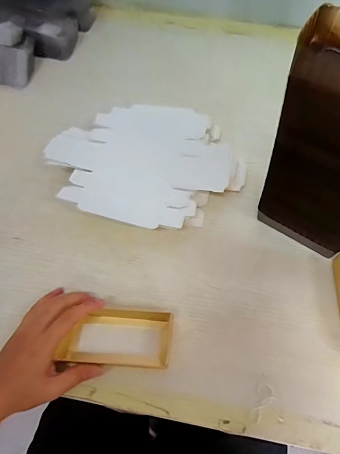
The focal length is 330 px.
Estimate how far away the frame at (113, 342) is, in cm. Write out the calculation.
Edge pixels: (58, 345), (170, 352)
Real size ≈ 12.5 cm
Size in pixels = sqrt((170 - 58)^2 + (352 - 345)^2) = 112 px
Distance = focal length * real size / size in pixels = 330 * 12.5 / 112 = 36.8 cm
